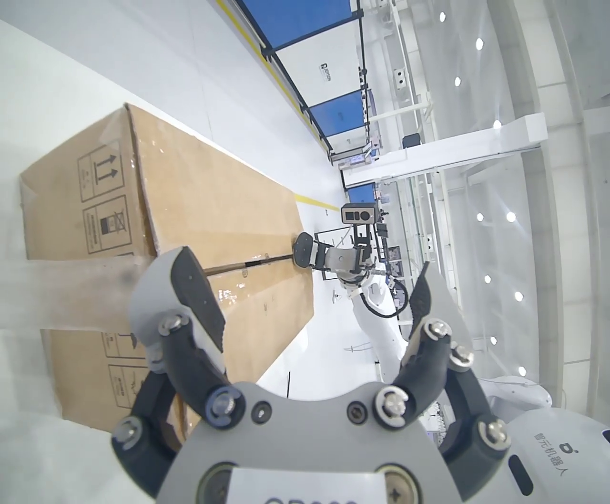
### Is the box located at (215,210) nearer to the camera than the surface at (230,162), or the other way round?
The box located at (215,210)

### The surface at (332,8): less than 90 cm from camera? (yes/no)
No

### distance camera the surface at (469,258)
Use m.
6.536 m

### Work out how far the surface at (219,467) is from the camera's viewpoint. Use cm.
5.1 cm

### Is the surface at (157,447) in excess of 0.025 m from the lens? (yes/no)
Yes

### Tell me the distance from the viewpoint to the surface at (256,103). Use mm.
2189 mm

